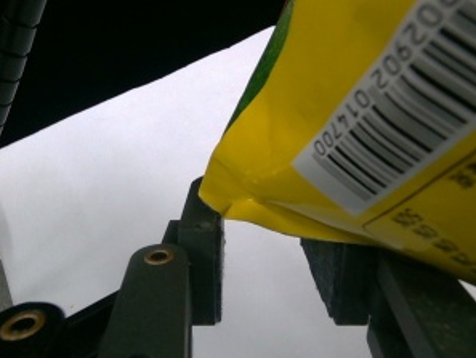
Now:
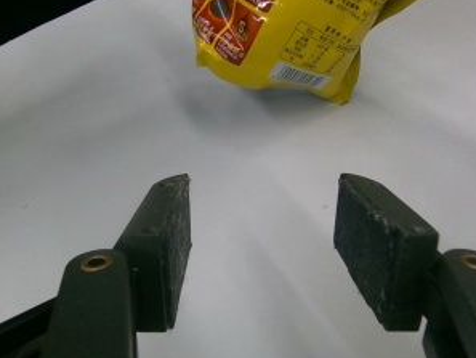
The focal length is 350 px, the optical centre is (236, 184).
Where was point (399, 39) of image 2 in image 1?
hidden
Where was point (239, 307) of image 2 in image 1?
out of view
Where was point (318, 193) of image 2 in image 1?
hidden
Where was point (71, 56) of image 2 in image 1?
[105, 149]
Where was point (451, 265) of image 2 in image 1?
on the gripper
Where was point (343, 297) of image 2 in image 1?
out of view
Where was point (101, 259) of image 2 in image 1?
on the gripper
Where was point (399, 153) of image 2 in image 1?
hidden
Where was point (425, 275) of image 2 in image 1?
on the gripper
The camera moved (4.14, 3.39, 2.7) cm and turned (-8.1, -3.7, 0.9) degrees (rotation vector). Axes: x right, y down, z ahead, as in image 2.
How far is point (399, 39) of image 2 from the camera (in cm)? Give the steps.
Same point in image 1: hidden, so can't triangulate
Depth by eye ~ 24.0 cm
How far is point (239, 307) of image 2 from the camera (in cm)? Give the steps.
Same point in image 1: out of view, so can't triangulate
Depth by eye ~ 15.6 cm
